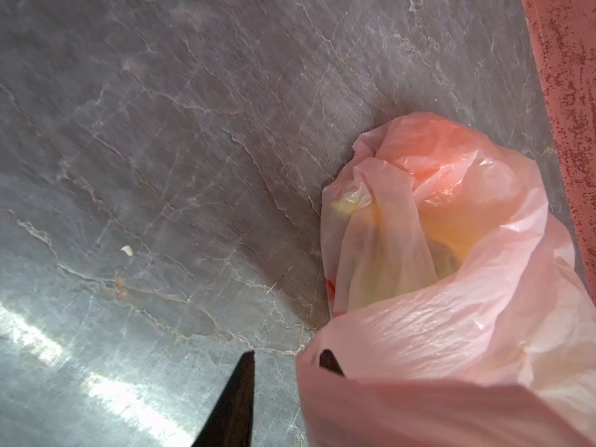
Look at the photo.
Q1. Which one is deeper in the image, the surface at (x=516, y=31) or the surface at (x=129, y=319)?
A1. surface at (x=516, y=31)

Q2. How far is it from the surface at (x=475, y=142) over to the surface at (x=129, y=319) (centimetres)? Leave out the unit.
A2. 23.8

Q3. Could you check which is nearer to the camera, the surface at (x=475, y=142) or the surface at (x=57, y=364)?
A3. surface at (x=57, y=364)

